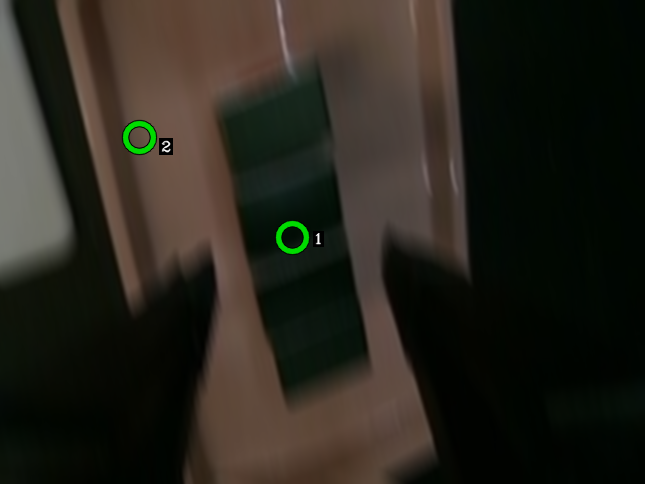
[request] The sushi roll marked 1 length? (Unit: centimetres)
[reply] 3.4 cm or so.
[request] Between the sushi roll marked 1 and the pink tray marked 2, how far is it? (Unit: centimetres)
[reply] Around 7.1 cm, point to point.
